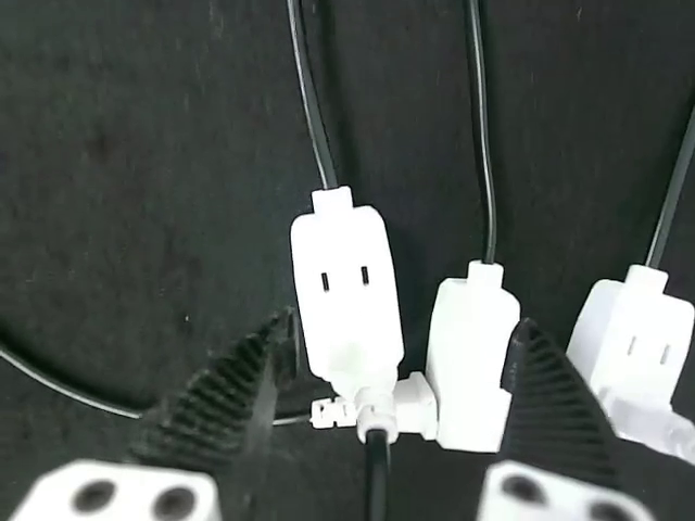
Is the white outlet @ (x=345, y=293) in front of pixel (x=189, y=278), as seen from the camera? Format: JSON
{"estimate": true}

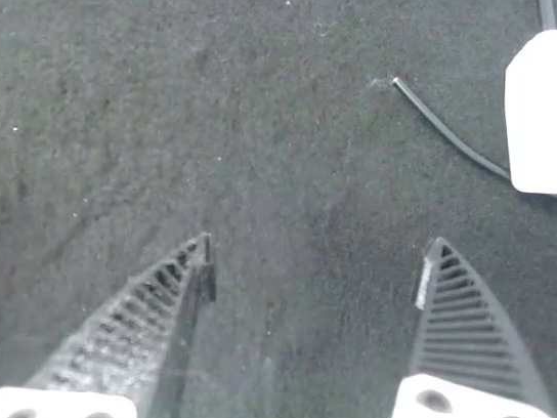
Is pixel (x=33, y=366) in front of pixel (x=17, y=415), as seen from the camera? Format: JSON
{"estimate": false}

